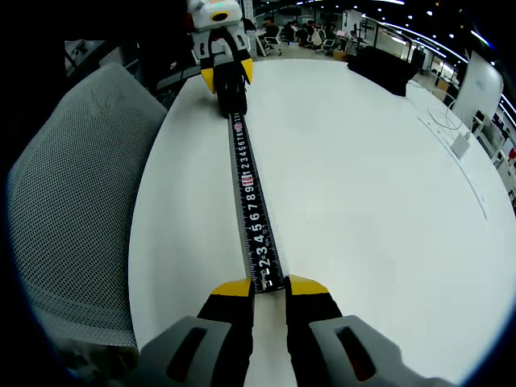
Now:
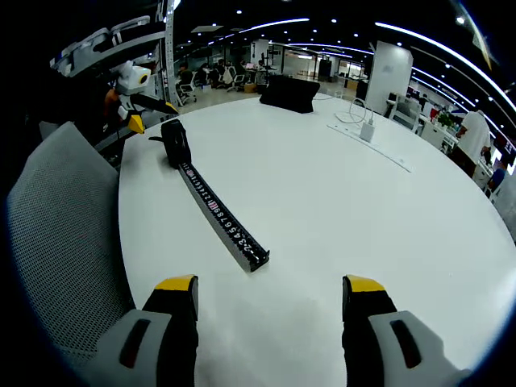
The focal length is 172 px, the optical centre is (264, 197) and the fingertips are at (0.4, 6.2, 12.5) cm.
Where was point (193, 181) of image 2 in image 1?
[238, 138]
